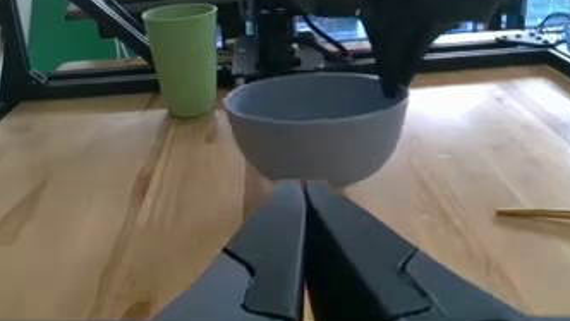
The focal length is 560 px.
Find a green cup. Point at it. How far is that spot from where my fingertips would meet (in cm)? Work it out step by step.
Where the fingertips would meet: at (310, 202), depth ~ 10.9 cm
Green cup: at (179, 24), depth ~ 62.2 cm
Ahead = object depth - fingertip depth = 62.2 - 10.9 = 51.3 cm
Right of the fingertips ~ -9.6 cm
Down from the fingertips ~ -11.1 cm
Total distance = sqrt(ahead**2 + right**2 + down**2) = sqrt(51.3**2 + (-9.6)**2 + (-11.1)**2) = 53.4 cm
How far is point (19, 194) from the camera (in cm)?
51.7
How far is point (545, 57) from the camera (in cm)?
75.4
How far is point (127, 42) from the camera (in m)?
0.753
